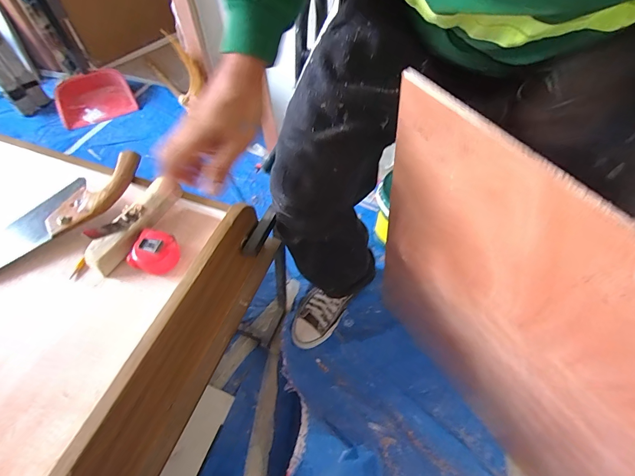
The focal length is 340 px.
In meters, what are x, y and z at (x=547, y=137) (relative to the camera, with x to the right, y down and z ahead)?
(0.271, -0.118, 0.398)

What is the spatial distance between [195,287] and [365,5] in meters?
0.41

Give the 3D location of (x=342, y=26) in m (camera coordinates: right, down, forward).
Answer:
(0.032, -0.269, 0.429)

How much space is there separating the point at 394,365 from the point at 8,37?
172.7cm

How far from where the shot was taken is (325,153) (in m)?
0.45

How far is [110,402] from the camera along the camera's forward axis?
1.169 feet

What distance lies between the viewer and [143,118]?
4.356 feet

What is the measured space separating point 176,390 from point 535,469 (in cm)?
61.8

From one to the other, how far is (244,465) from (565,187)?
75.1cm

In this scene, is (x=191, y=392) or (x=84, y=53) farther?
(x=84, y=53)

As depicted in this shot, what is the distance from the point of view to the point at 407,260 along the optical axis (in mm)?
564

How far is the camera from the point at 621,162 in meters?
0.39

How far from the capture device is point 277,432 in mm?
726

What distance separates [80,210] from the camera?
1.822 feet

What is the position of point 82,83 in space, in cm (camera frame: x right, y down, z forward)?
(-96.5, -63.7, 138.7)

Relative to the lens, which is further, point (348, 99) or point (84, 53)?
point (84, 53)

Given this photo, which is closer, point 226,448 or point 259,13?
point 259,13

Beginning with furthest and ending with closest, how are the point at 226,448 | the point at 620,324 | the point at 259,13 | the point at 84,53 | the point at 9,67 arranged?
the point at 84,53 > the point at 9,67 > the point at 226,448 > the point at 259,13 > the point at 620,324

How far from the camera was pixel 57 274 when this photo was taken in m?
0.53

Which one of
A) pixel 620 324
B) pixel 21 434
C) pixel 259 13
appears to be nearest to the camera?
pixel 620 324

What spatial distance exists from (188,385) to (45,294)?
10.23 inches

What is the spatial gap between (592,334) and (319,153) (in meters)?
0.35

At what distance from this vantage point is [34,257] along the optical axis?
0.53 m
